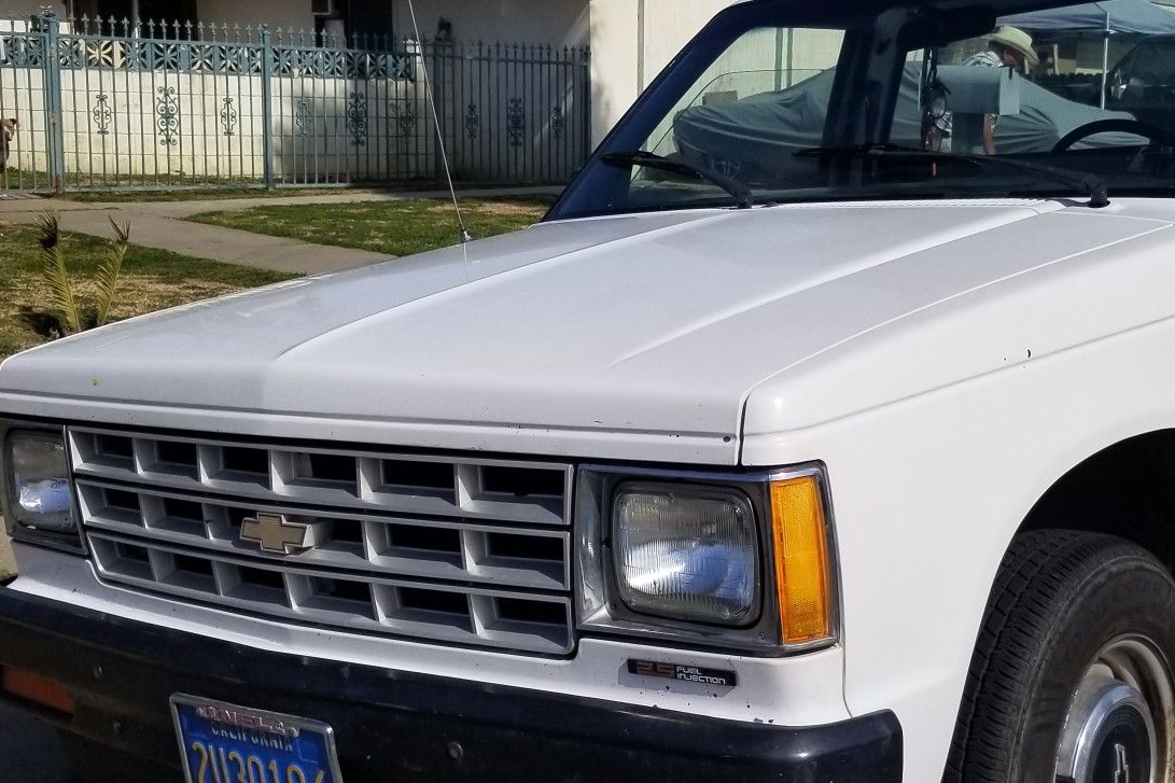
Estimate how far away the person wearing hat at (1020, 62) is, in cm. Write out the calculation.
Endpoints: (1028, 33), (978, 151)
Physical size ≈ 29.6 cm
Size in pixels = √((1028 - 978)² + (151 - 33)²) = 128 px
Focal length ≈ 1830 px
Depth = focal length × physical size / size in pixels = 1830 × 29.6 / 128 = 423.2 cm
